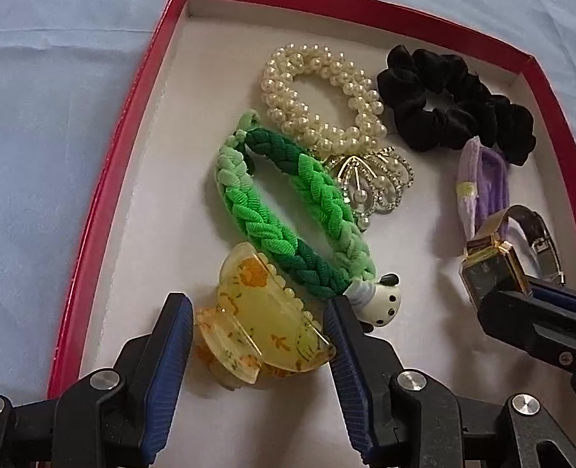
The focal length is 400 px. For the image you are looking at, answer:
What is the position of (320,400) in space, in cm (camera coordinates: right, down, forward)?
(1.2, 5.6, 12.6)

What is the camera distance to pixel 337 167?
0.513ft

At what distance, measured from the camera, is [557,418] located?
0.453 ft

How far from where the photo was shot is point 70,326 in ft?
0.317

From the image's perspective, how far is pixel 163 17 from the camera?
0.480 feet

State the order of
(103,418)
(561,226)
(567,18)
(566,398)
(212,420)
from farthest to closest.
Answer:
(567,18) > (561,226) > (566,398) > (212,420) > (103,418)

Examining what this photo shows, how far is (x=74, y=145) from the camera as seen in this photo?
0.144 meters

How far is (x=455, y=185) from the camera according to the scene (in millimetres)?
163

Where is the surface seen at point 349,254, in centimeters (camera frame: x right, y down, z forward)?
(2.1, 0.7, 13.6)

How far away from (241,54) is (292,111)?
48 millimetres

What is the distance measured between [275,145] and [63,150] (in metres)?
0.087

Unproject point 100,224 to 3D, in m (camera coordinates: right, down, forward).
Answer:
(-0.058, -0.002, 0.114)

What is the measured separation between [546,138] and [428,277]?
0.120 metres

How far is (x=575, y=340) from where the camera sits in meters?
0.101

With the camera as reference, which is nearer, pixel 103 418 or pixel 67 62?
pixel 103 418

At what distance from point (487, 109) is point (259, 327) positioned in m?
0.143

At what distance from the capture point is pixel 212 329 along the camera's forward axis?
0.103m

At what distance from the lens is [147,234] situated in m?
0.136

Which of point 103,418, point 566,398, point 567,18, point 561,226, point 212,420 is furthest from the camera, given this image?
point 567,18

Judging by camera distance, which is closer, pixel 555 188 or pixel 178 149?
pixel 178 149

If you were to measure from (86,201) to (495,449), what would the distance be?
5.95 inches

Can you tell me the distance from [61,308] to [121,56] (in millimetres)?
120
